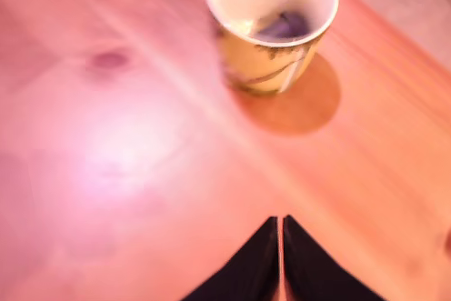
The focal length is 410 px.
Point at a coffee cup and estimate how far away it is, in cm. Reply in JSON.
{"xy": [271, 3], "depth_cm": 31.3}
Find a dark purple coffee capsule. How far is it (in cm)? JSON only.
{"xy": [283, 25], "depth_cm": 33.3}
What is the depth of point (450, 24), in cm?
133.4
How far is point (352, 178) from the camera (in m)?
0.311
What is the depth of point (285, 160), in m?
0.311
